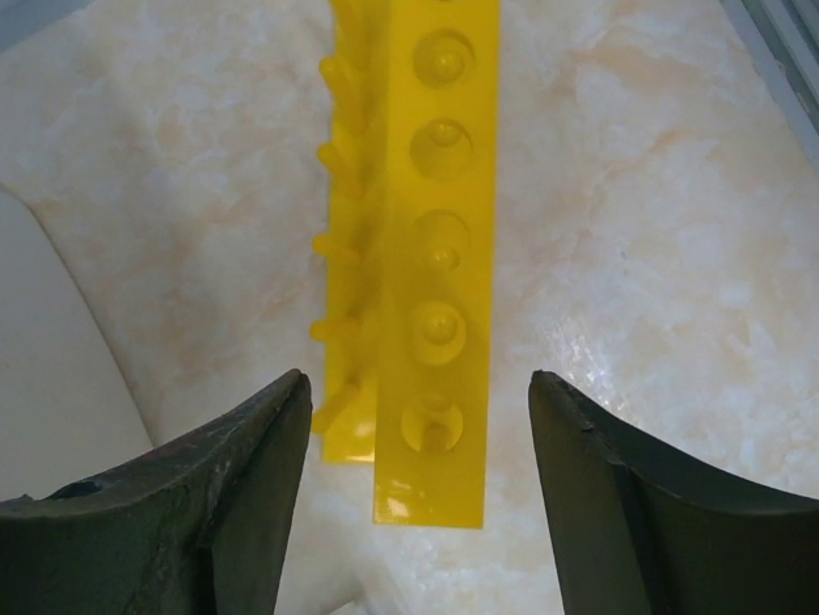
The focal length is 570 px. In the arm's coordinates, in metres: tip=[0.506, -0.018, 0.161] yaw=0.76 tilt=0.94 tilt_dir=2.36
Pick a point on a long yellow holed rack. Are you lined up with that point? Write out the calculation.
Long yellow holed rack: at (412, 67)
Spot straight below the gripper: (431, 374)
Gap right in the image ≈ -0.007 m
Gap up in the image ≈ 0.106 m
Image right, in the arm's axes = (cos(yaw), sin(yaw)) = (cos(0.76), sin(0.76)) = (0.725, 0.689)
Image up, in the arm's axes = (-sin(yaw), cos(yaw)) = (-0.689, 0.725)
Move = gap right × image right + gap up × image up = -0.007 × (0.725, 0.689) + 0.106 × (-0.689, 0.725) = (-0.078, 0.072) m
New position = tip + move = (0.506, -0.018) + (-0.078, 0.072) = (0.428, 0.054) m
Distance to move = √((-0.078)² + 0.072²) = 0.106 m
Lined up (within 0.02 m)? 0.106 ≥ 0.02, so no
